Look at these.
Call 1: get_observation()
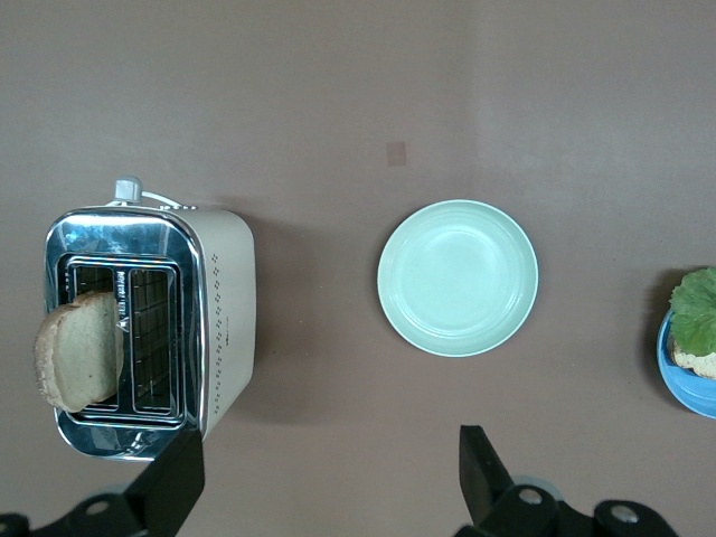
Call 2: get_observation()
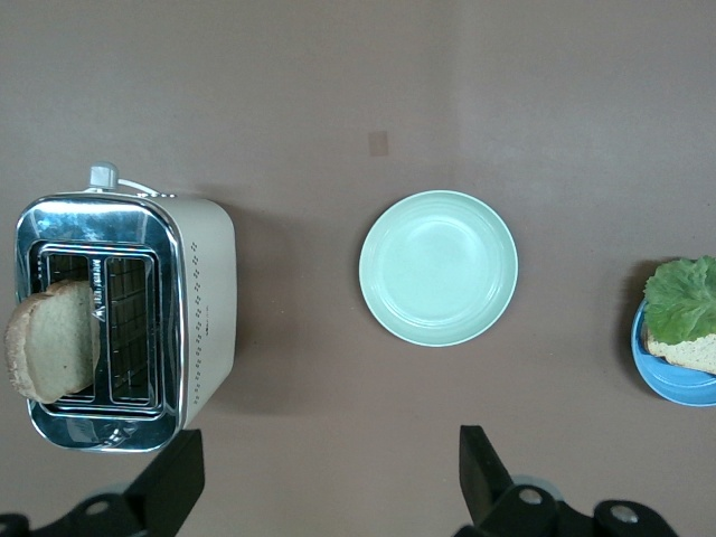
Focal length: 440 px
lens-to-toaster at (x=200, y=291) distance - 43.1 centimetres
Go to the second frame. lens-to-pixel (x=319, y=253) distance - 56.5 centimetres
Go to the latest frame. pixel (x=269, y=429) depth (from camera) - 60.5 centimetres
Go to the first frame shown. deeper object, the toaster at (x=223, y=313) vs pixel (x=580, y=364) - pixel (x=580, y=364)
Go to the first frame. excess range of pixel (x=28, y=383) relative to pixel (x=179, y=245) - 22.7 centimetres
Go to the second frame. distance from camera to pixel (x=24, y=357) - 34.9 centimetres
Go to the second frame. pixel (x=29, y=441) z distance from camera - 61.1 centimetres
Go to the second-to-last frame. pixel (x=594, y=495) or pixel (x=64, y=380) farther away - pixel (x=594, y=495)
